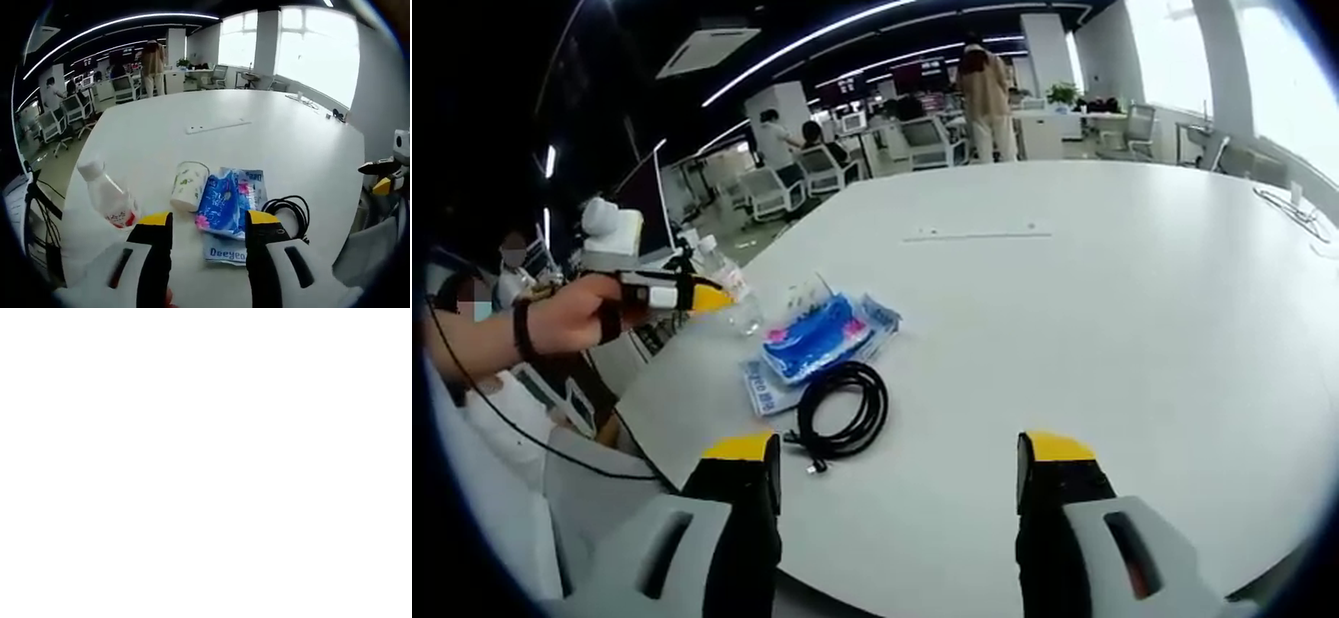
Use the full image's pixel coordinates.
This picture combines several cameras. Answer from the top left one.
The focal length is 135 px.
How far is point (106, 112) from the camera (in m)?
0.657
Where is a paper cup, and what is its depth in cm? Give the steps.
Position in the image: (188, 186)
Opposite edges: (173, 182), (203, 190)
Span in the image = √((203 − 173)² + (190 − 182)²) = 31 px
Real span ≈ 5.4 cm
Distance from the camera = focal length × real span / span in the image = 135 × 5.4 / 31 = 23.5 cm
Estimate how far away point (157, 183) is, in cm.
28.8
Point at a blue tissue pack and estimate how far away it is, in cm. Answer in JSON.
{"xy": [224, 200], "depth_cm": 23.6}
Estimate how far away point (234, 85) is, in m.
3.024
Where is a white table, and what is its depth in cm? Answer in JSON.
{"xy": [256, 135], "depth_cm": 47.6}
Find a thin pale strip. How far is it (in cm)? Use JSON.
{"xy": [216, 126], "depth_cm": 51.0}
